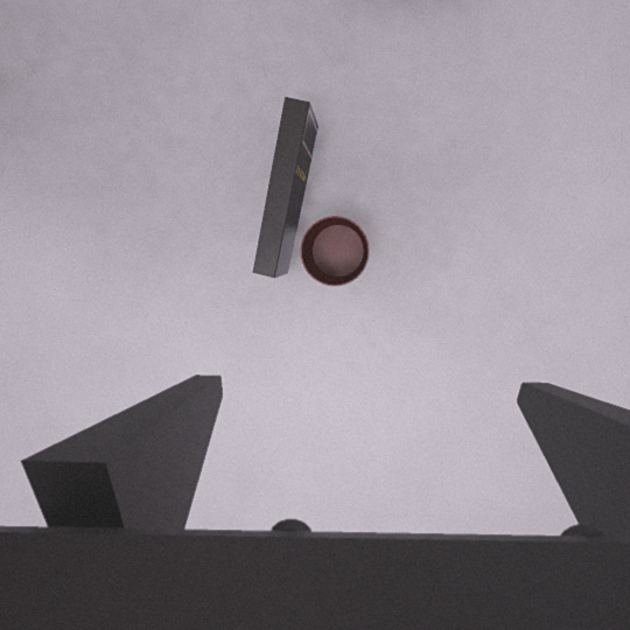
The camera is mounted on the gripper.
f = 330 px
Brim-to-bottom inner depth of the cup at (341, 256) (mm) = 34
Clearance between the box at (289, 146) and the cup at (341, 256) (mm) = 11
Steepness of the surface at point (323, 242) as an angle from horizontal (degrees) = 1
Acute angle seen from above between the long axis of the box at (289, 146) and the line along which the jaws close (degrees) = 78
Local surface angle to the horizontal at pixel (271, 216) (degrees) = 0
